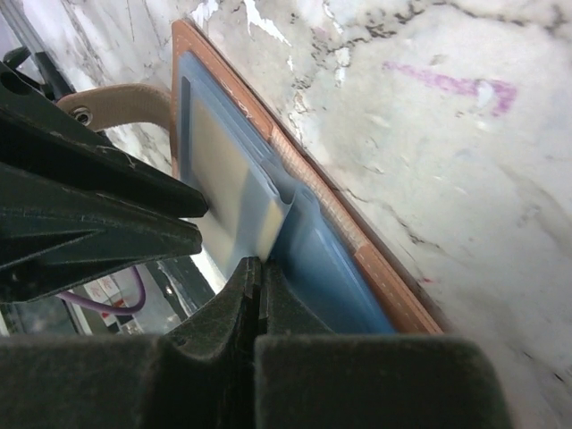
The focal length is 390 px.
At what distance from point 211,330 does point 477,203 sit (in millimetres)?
58

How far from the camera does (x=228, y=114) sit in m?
0.132

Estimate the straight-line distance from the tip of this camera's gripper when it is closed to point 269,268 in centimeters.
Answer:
2.1

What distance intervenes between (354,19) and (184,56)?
83 millimetres

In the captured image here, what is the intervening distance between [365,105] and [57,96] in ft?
1.250

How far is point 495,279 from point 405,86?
43mm

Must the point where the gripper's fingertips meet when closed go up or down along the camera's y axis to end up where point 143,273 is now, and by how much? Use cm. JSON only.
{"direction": "down", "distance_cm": 4.3}

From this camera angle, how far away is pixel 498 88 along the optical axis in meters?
0.064

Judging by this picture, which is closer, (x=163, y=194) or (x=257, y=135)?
(x=257, y=135)

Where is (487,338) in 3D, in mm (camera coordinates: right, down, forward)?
(45, 28, 86)

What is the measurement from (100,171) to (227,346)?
10.3cm

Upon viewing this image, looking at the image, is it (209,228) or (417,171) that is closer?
(417,171)

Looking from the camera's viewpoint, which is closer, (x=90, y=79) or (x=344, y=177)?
(x=344, y=177)

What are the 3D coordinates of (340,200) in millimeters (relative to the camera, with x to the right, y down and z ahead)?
(15, -4, 108)

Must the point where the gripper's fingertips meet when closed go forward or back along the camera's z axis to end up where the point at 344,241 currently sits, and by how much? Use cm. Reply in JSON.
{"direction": "back", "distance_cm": 3.8}

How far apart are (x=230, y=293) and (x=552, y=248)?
2.87 inches

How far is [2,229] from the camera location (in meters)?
0.131

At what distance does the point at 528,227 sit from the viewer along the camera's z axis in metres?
0.069

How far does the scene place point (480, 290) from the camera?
8.3 cm

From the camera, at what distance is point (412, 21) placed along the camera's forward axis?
0.071m

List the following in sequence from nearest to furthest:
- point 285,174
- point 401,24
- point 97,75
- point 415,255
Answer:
point 401,24
point 415,255
point 285,174
point 97,75

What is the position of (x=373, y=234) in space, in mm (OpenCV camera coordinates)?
(23, 5, 103)

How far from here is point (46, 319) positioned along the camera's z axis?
1.895 m

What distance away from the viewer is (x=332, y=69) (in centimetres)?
9.1

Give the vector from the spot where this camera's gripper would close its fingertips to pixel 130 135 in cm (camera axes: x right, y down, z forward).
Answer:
(-9.4, -7.2, 10.4)

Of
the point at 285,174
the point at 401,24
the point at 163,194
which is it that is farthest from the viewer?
the point at 163,194

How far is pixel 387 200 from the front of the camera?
0.094m
